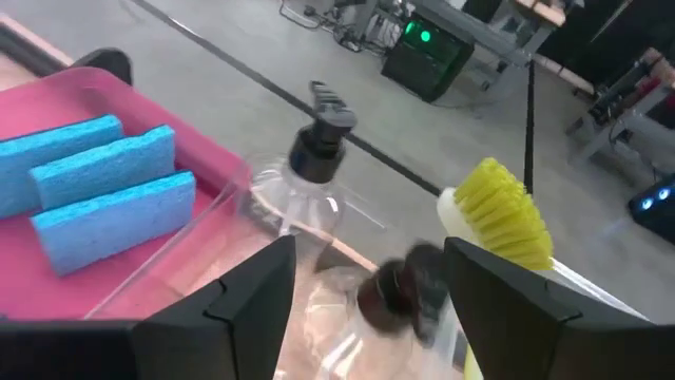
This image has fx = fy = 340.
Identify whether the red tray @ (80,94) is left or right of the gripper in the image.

Left

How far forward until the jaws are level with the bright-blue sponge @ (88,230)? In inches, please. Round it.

5 inches

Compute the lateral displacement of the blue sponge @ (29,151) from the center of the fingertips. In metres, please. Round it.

Left 0.23 metres

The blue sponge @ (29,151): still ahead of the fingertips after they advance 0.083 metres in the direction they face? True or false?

True

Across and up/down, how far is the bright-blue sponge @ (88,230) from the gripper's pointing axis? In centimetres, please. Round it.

Left 19 centimetres, down 6 centimetres

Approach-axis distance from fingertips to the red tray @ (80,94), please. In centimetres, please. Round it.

22 centimetres

